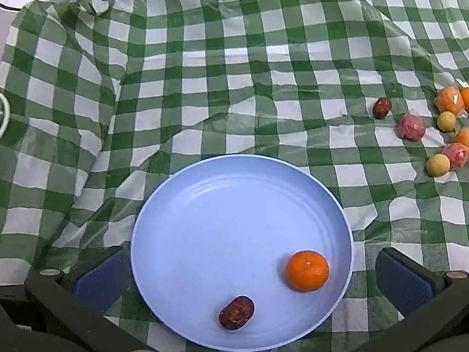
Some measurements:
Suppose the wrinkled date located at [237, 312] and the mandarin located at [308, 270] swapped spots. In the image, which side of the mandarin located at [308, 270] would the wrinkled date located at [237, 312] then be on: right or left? Right
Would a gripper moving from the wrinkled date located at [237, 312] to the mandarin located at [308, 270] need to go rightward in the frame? Yes
